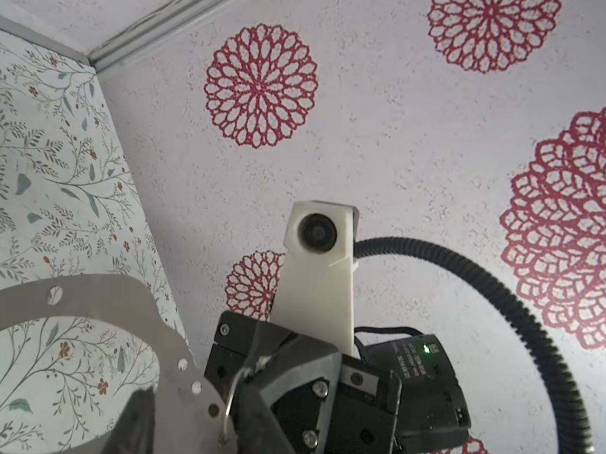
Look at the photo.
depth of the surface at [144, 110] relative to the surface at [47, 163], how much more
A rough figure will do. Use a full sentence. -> The distance from the camera to the surface at [144, 110] exceeds that to the surface at [47, 163] by 27 centimeters.
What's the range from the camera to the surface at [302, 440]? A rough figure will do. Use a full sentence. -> From where the picture was taken, the surface at [302, 440] is about 8 centimeters away.
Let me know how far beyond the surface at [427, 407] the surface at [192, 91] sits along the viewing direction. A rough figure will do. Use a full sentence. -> Measured from the camera, the surface at [192, 91] sits behind the surface at [427, 407] by 39 centimeters.
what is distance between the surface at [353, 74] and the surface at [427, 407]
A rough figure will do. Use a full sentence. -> Taking depth into account, the surface at [353, 74] and the surface at [427, 407] are 53 centimeters apart.
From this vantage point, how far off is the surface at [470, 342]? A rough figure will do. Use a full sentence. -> The range from the camera to the surface at [470, 342] is 74 centimeters.
